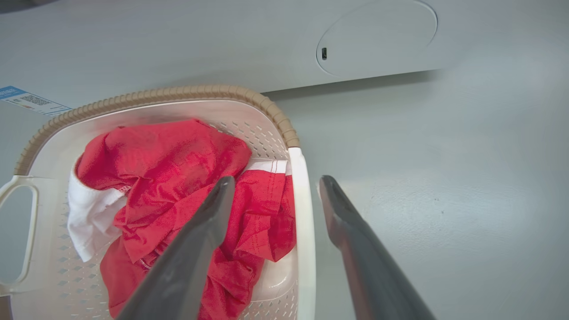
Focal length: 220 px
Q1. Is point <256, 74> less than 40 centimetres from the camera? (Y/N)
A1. Y

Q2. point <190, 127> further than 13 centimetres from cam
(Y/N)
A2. Y

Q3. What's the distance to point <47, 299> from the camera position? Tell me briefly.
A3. I'd estimate 21.0 centimetres.

